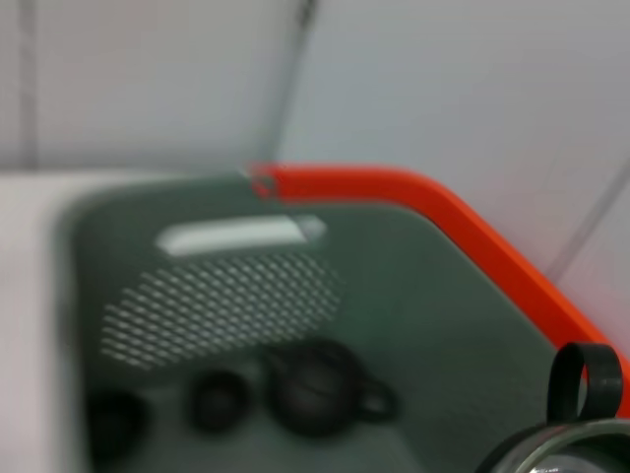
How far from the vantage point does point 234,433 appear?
0.43 m

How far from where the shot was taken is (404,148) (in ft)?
1.64

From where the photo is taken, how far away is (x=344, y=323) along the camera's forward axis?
1.570 feet

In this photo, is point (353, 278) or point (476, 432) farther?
point (353, 278)

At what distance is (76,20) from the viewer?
1.805 feet

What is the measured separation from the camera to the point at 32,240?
52.2 cm

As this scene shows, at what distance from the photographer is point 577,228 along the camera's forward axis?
0.37 meters

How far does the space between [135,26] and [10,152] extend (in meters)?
0.19

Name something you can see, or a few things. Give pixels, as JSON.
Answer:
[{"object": "glass cup", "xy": [561, 448]}]

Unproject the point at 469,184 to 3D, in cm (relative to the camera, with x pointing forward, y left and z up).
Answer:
(44.0, -10.9, 4.1)

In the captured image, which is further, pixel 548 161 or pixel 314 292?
pixel 314 292

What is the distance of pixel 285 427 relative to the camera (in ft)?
1.40

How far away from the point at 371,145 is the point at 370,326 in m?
0.17

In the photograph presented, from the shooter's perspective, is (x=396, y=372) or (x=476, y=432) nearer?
(x=476, y=432)

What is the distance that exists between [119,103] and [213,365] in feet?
1.05

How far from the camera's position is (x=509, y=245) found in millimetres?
365

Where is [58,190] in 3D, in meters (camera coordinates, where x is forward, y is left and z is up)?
(0.583, 0.255, 0.048)

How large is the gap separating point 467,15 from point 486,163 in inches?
4.18
